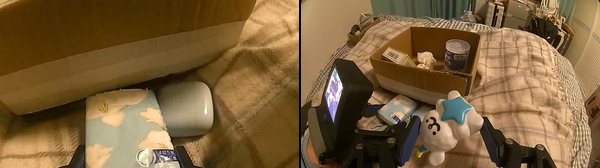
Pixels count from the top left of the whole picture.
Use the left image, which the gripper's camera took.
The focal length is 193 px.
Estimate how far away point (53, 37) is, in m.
0.093
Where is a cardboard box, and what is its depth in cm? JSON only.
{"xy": [106, 34], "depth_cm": 10.3}
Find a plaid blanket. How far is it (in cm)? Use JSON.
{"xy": [262, 111], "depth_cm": 10.7}
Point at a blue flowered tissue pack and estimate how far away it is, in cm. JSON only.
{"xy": [128, 140], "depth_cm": 10.9}
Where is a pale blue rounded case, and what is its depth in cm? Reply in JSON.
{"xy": [186, 108], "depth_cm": 14.6}
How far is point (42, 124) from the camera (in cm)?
14.1
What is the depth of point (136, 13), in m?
0.097
